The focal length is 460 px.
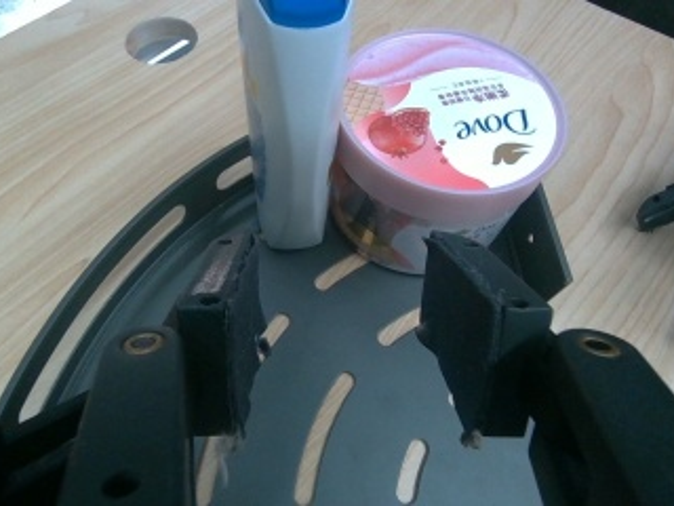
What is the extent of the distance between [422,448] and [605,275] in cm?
13.4

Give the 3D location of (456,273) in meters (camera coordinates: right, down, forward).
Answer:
(0.023, 0.004, 0.093)

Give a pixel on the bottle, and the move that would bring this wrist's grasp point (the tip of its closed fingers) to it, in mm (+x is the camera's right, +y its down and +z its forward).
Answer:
(293, 127), offset (-15, -48, 31)

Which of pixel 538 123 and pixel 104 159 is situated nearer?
pixel 538 123

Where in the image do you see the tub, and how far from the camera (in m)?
[449, 117], 0.191 m

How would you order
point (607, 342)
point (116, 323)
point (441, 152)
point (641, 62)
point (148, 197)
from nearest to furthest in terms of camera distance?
1. point (607, 342)
2. point (441, 152)
3. point (116, 323)
4. point (148, 197)
5. point (641, 62)

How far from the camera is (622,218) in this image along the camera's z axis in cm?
26.5

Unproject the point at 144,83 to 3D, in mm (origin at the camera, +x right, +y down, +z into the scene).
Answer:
(-126, -111, 288)

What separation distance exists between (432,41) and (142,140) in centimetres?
17.1

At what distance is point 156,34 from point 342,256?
0.225m

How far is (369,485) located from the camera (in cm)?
18.7

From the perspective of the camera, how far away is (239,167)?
24.8cm

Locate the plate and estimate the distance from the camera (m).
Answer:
[361,348], 0.215 m

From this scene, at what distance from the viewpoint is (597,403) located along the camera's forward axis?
0.061 m

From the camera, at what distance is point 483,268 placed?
0.090 m

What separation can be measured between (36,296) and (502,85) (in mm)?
237

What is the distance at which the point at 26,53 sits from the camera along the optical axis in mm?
294

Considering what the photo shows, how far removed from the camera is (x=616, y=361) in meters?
0.069

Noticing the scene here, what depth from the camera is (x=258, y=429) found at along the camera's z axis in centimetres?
19.3

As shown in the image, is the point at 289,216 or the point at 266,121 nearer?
the point at 266,121
